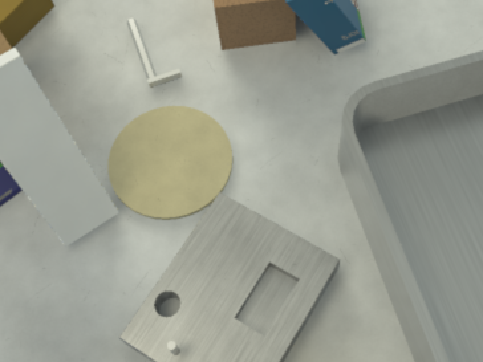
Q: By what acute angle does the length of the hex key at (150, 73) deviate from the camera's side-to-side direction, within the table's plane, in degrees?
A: 70°
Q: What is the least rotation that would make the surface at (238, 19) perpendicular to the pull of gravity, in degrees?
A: 90°
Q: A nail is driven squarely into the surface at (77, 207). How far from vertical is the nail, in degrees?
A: 69°
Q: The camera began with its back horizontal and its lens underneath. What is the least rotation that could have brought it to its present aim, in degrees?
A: 25°
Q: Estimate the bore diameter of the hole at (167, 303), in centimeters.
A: 1.8 cm
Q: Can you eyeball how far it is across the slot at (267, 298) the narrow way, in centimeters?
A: 2.3 cm
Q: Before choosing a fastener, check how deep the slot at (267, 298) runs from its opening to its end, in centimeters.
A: 0.9 cm
